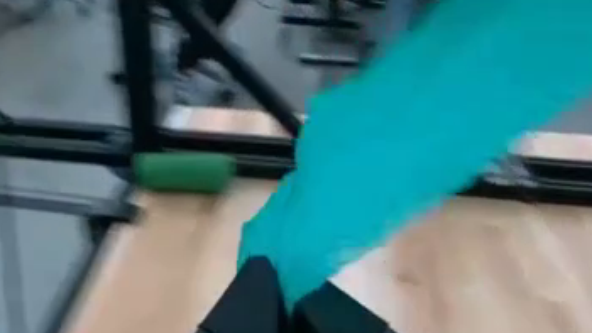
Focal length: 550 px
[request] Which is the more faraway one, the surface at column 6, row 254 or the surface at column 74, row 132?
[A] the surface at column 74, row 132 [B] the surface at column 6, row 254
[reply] B
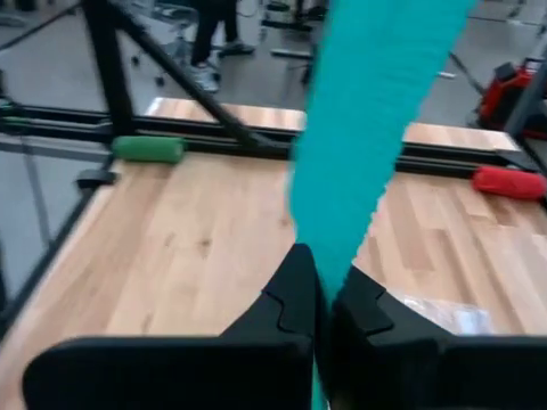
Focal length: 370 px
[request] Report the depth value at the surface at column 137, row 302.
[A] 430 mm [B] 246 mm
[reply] A
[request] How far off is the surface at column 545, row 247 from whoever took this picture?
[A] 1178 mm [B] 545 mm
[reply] B
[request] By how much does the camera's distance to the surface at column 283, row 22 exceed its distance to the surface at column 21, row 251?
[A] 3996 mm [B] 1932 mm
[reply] B
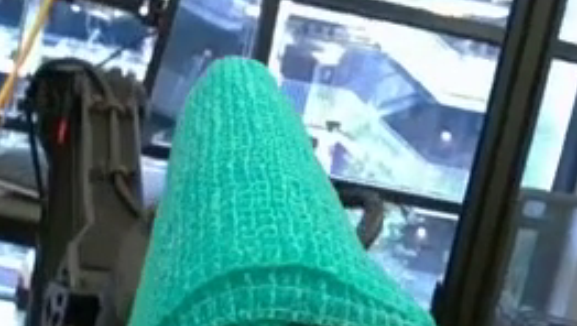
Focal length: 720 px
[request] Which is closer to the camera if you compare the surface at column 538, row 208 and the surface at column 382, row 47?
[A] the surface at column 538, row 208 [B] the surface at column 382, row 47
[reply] A
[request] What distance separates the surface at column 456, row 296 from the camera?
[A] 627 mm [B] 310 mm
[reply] A
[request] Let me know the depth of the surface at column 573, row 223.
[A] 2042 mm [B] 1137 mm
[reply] A
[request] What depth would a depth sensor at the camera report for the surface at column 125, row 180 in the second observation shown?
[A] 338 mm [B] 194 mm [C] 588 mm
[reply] C
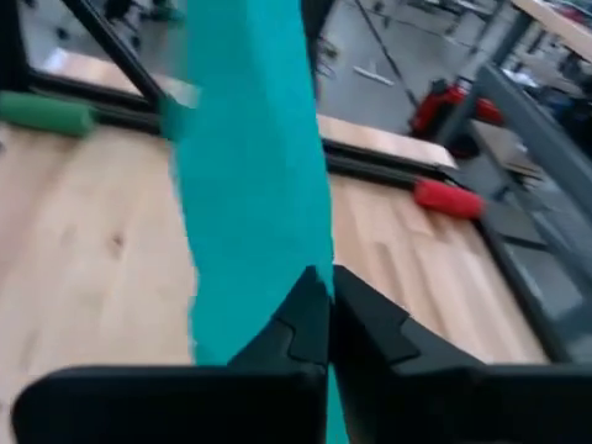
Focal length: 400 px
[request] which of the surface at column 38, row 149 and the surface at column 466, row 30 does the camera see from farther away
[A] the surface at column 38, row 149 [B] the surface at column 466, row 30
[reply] B
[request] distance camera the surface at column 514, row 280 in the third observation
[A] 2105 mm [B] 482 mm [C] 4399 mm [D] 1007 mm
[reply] A
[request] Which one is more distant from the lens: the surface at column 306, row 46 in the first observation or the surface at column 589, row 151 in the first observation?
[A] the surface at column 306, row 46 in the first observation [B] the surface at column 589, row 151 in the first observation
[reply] A
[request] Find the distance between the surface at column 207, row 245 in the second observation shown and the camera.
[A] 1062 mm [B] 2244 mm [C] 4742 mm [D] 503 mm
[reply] D
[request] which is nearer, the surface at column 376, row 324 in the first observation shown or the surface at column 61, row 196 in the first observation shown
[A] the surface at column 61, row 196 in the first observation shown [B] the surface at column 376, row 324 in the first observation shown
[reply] B
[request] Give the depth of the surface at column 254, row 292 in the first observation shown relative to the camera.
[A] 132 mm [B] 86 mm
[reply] B
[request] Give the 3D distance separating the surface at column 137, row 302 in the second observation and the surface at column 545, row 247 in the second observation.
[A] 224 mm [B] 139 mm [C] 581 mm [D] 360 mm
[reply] C
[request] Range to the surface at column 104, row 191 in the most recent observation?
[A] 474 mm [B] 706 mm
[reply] A
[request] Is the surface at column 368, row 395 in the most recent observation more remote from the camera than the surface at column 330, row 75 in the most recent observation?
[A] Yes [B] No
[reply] B
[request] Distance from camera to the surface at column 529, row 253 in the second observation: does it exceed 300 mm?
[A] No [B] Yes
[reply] B
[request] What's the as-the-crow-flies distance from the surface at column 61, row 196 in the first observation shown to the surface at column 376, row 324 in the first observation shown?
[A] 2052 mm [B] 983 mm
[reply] A
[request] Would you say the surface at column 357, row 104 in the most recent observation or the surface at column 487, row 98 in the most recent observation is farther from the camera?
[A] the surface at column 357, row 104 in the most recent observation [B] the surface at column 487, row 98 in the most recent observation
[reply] A
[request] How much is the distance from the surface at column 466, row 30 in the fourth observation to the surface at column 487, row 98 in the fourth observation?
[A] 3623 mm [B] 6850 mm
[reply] A
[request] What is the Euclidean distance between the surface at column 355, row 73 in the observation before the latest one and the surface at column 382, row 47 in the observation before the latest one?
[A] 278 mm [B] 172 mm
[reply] B
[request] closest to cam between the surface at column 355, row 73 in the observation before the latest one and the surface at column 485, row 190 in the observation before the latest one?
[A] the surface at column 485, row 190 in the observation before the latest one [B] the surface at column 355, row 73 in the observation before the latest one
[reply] A
